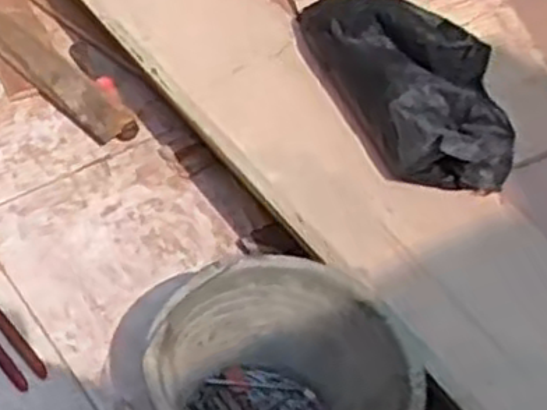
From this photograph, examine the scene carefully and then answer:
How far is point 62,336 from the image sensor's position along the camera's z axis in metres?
1.00

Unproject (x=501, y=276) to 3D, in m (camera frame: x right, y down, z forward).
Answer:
(0.220, 0.073, 0.998)

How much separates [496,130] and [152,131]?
1.418 ft

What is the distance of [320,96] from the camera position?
45.70 inches

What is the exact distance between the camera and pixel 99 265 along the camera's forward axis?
1078mm

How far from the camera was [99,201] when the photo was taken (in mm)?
1139

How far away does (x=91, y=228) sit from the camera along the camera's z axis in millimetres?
1115

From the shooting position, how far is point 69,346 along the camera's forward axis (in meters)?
1.00

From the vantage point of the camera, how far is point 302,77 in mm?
1171

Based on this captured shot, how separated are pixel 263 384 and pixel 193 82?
0.43m

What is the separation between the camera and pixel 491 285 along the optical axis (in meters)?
1.00

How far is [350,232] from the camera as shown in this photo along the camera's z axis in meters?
1.13

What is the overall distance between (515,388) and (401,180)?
263 millimetres

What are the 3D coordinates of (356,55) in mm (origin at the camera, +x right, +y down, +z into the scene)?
(90, -177, 1129)

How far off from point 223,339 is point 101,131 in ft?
1.27

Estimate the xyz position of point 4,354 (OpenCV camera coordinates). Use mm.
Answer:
(-296, 168, 968)

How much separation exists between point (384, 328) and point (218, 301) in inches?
6.21
